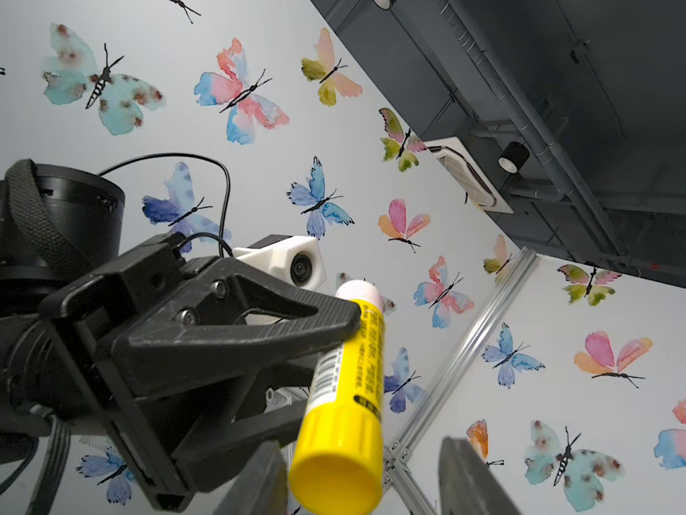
fingertip distance (the glue stick) = 0.011 m
